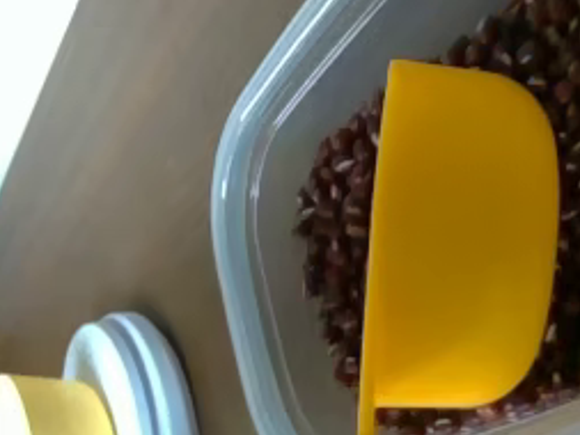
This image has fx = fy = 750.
The actual distance between point (225,365) and point (24,53) is close to 0.376 meters.
Going straight from point (473,106) to point (427,376) covers 0.045 meters.
From point (248,175) to point (269,122) it is 0.018 meters.
